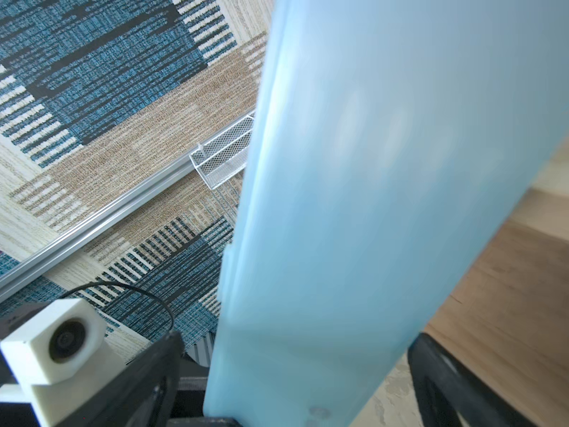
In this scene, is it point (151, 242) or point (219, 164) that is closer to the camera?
point (219, 164)

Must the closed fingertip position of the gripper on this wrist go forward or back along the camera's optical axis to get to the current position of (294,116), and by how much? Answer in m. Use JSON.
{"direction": "back", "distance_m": 0.035}

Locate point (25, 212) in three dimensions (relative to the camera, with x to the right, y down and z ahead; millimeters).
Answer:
(-440, -1, 428)

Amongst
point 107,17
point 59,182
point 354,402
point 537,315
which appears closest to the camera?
point 354,402

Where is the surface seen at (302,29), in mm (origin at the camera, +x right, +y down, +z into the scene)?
(4, -39, 53)

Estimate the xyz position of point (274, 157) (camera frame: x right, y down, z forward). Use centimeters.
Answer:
(-0.3, -1.4, 6.6)

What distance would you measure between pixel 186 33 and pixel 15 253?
470 millimetres

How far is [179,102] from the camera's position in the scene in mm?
462

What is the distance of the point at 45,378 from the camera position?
11.9 cm

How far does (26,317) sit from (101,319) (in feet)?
0.10

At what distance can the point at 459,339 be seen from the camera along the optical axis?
22.7 cm

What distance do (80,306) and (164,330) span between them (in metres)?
0.58

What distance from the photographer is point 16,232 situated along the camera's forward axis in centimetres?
43.3

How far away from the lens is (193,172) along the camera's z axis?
0.52 m

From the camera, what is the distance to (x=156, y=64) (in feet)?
1.40

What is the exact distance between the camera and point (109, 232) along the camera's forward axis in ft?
1.62

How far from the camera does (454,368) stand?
71 millimetres

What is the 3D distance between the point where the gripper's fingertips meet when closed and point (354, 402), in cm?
4.1

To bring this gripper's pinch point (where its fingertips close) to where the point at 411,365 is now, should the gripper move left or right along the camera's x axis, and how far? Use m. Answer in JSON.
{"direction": "right", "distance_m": 0.045}

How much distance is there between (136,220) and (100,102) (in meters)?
0.21

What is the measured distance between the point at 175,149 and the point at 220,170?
0.10 metres

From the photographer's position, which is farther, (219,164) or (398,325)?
(219,164)

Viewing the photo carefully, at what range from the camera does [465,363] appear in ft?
0.70

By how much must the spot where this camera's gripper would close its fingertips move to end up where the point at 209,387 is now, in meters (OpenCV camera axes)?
(-0.042, 0.032, 0.028)

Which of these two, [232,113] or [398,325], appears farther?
[232,113]

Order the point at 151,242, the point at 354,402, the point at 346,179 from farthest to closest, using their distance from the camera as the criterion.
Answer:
the point at 151,242, the point at 354,402, the point at 346,179

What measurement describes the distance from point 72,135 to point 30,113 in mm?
53
